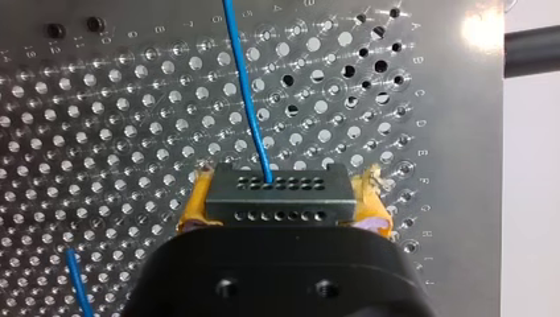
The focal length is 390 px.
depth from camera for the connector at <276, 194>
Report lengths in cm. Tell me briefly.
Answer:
Looks like 11 cm.
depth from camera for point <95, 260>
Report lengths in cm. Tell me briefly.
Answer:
Looks like 33 cm.
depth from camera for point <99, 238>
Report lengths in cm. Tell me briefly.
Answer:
Looks like 33 cm.
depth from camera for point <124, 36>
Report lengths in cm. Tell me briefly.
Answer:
Looks like 27 cm.
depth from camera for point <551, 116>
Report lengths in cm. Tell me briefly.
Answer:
Looks like 28 cm.
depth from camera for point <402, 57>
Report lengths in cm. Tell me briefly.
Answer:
Looks like 25 cm.
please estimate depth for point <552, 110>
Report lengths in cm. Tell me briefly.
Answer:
I'd estimate 28 cm.
